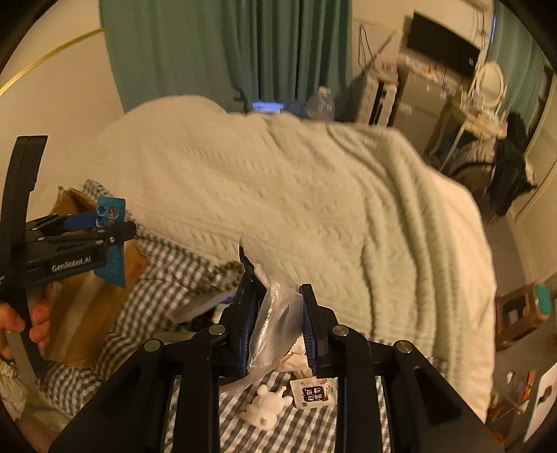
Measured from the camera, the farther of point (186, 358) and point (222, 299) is point (222, 299).
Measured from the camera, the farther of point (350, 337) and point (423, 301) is point (423, 301).
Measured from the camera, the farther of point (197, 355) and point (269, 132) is point (269, 132).
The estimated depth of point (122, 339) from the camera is 260 mm.
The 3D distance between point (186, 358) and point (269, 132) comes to 564 mm.
